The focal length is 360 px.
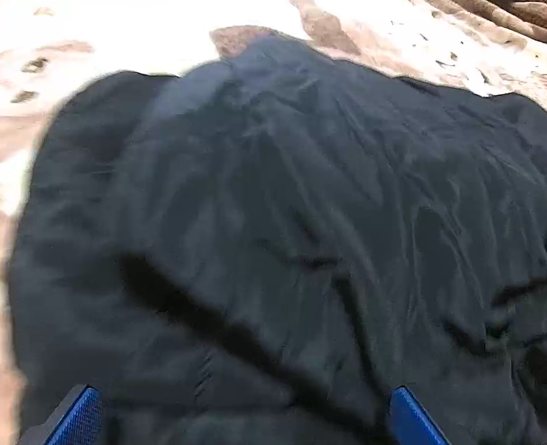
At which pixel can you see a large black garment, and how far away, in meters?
[310,236], 0.137 meters

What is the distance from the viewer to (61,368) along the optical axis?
0.368ft

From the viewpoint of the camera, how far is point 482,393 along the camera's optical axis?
122 mm

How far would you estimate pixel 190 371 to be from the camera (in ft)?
0.39

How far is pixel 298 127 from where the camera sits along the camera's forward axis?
156mm

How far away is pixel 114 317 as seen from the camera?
0.12m

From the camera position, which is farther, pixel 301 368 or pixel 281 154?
pixel 281 154

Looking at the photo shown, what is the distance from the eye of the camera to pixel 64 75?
302mm

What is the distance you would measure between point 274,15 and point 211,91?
0.38m

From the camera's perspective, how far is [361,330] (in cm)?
12.4

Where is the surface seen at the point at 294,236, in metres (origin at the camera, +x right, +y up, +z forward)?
(0.008, -0.005, 0.137)

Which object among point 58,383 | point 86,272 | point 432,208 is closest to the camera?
point 58,383

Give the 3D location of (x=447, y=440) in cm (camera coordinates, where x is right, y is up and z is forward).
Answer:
(4.5, -5.2, 7.1)

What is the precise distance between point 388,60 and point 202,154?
0.37 meters

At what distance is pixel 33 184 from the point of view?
0.479 ft

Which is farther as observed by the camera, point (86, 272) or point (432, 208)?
point (432, 208)

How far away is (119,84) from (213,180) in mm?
90

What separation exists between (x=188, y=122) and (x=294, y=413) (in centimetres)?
12.6
